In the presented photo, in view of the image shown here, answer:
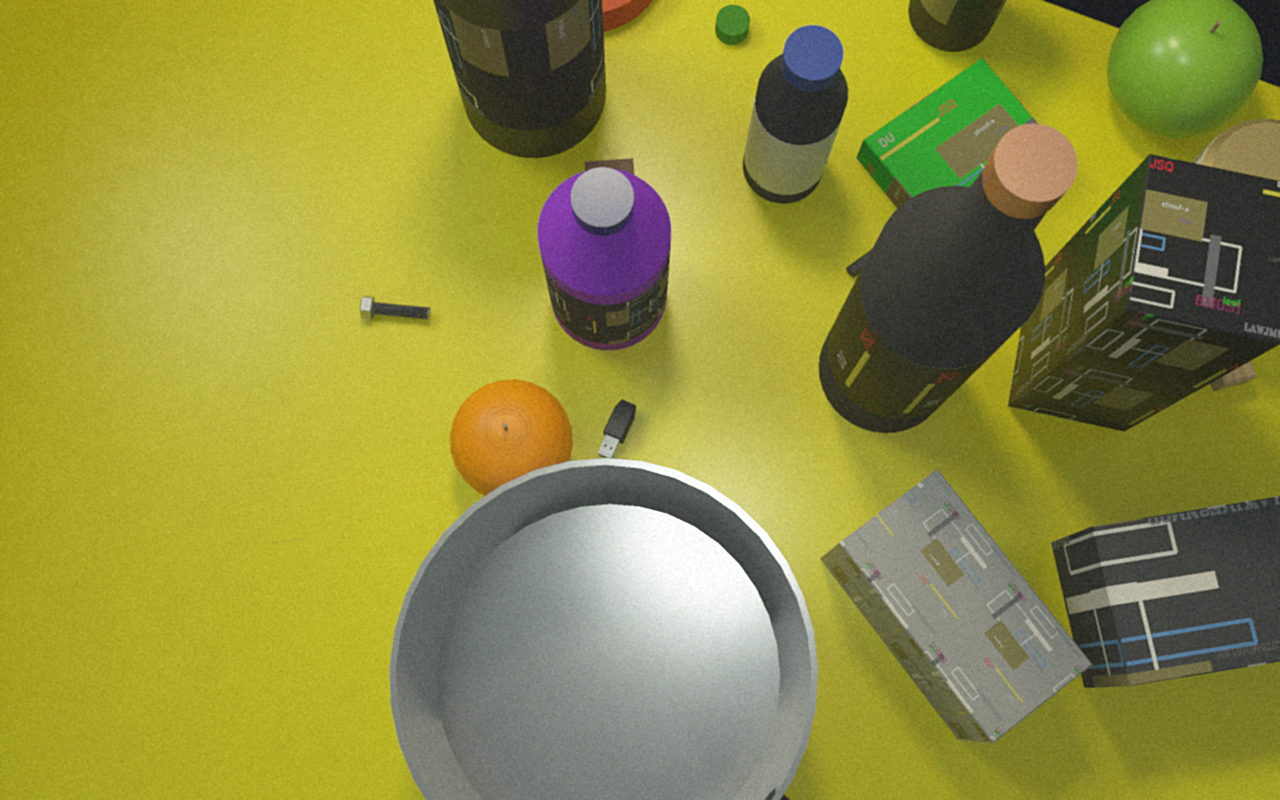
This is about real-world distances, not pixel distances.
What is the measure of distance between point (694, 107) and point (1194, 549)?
380 mm

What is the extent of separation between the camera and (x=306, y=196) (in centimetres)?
79.2

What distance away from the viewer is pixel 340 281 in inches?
30.72

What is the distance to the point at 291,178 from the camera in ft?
2.61

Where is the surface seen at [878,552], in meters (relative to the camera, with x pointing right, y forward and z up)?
(0.121, 0.669, -0.077)

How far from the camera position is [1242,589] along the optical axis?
0.67m

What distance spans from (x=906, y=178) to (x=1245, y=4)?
58.0cm

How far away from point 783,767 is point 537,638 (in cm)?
16.7

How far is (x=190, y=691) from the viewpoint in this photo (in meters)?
0.73

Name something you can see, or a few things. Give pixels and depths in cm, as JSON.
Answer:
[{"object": "cap", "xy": [732, 24], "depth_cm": 80.4}, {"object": "box", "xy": [1154, 296], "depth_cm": 57.9}]

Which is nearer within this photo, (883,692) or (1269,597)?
(1269,597)

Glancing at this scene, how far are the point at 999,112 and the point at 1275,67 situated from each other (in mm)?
594

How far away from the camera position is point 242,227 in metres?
0.79

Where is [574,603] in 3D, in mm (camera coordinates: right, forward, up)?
(-36, 734, -113)

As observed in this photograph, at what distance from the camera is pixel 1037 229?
78.9 centimetres

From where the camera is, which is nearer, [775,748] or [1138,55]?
[775,748]

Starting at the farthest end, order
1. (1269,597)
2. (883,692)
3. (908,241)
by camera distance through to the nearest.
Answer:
1. (883,692)
2. (1269,597)
3. (908,241)

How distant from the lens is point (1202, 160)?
686mm
